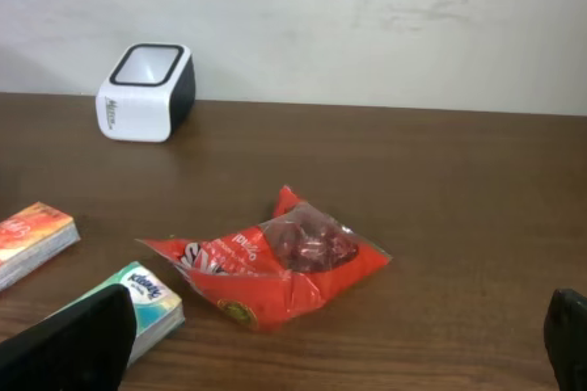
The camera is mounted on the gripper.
To grasp the orange box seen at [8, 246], the jaws have to slide left.
From the viewpoint of this photo, the orange box is 32 centimetres away.
The side-to-side move that centers the gripper on the red packet is 4 centimetres to the left.
Looking down the gripper's axis, the fingertips are behind the red packet by 17 centimetres.
